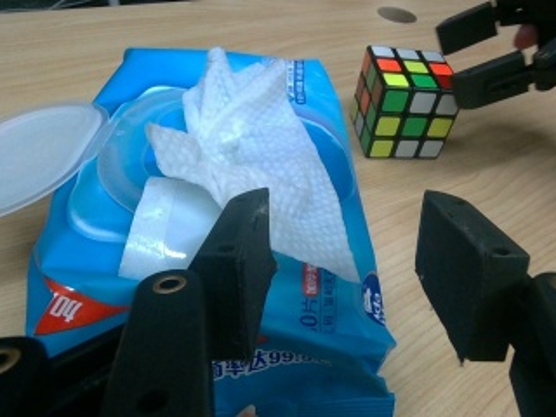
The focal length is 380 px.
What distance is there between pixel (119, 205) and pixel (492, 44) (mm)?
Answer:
Straight line: 463 mm.
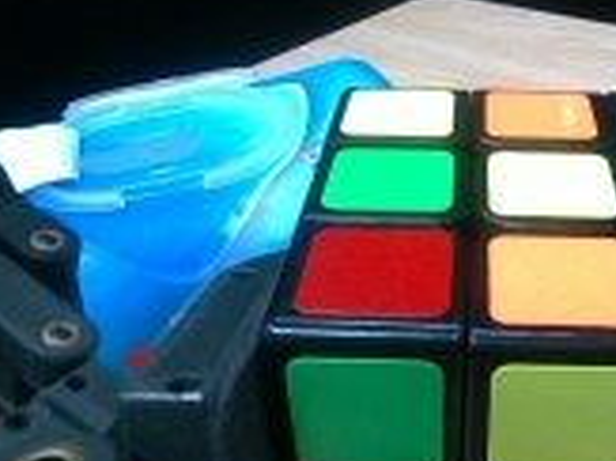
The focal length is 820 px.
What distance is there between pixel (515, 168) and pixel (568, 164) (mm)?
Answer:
Straight line: 6 mm.
